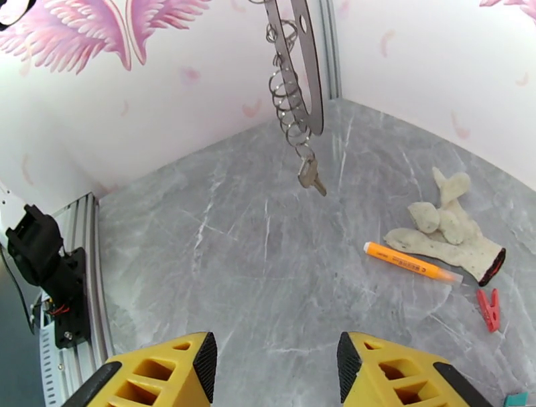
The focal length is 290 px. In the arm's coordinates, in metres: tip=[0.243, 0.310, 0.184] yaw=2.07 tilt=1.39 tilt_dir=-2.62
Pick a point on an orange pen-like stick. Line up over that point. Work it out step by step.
Orange pen-like stick: pixel (376, 250)
Where the gripper would land: below the image
Offset right in the image: about 0.100 m
Offset up in the image: about 0.180 m
Image right, in the arm's axes = (cos(yaw), sin(yaw)) = (cos(2.07), sin(2.07)) = (-0.479, 0.878)
Image up, in the arm's axes = (-sin(yaw), cos(yaw)) = (-0.878, -0.479)
Move = offset right * image right + offset up * image up = 0.100 * (-0.479, 0.878) + 0.180 * (-0.878, -0.479) = (-0.206, 0.002) m
New position = tip + move = (0.243, 0.310) + (-0.206, 0.002) = (0.037, 0.312) m
Distance to move = sqrt((-0.206)^2 + 0.002^2) = 0.206 m
Lined up before the move (within 0.02 m)? 0.206 >= 0.02, so no
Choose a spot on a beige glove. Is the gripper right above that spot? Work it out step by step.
Beige glove: pixel (449, 236)
Where the gripper would land: below the image
Offset right in the image: about 0.197 m
Offset up in the image: about 0.172 m
Image right, in the arm's axes = (cos(yaw), sin(yaw)) = (cos(2.07), sin(2.07)) = (-0.479, 0.878)
Image up, in the arm's axes = (-sin(yaw), cos(yaw)) = (-0.878, -0.479)
Move = offset right * image right + offset up * image up = 0.197 * (-0.479, 0.878) + 0.172 * (-0.878, -0.479) = (-0.245, 0.091) m
New position = tip + move = (0.243, 0.310) + (-0.245, 0.091) = (-0.002, 0.401) m
Distance to move = sqrt((-0.245)^2 + 0.091^2) = 0.261 m
Lined up (within 0.02 m)? 0.261 >= 0.02, so no
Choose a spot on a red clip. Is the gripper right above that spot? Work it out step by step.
Red clip: pixel (490, 311)
Where the gripper would land: below the image
Offset right in the image: about 0.215 m
Offset up in the image: about 0.060 m
Image right, in the arm's axes = (cos(yaw), sin(yaw)) = (cos(2.07), sin(2.07)) = (-0.479, 0.878)
Image up, in the arm's axes = (-sin(yaw), cos(yaw)) = (-0.878, -0.479)
Move = offset right * image right + offset up * image up = 0.215 * (-0.479, 0.878) + 0.060 * (-0.878, -0.479) = (-0.156, 0.160) m
New position = tip + move = (0.243, 0.310) + (-0.156, 0.160) = (0.087, 0.470) m
Distance to move = sqrt((-0.156)^2 + 0.160^2) = 0.223 m
Lined up (within 0.02 m)? 0.223 >= 0.02, so no
